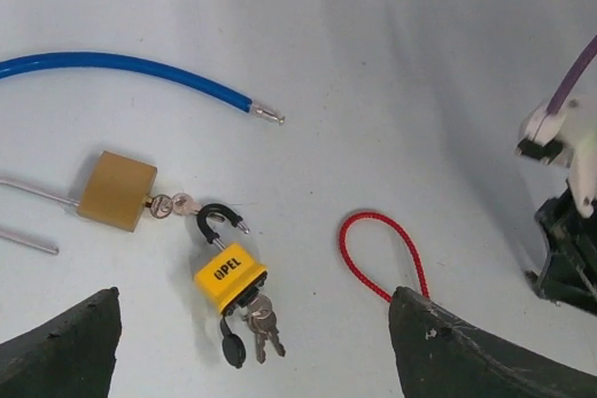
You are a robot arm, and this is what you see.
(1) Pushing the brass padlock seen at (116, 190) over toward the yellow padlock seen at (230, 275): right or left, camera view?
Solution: right
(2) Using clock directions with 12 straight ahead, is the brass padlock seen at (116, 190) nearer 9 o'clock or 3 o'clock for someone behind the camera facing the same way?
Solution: 9 o'clock
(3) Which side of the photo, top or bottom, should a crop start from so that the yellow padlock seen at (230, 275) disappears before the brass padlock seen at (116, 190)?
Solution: bottom
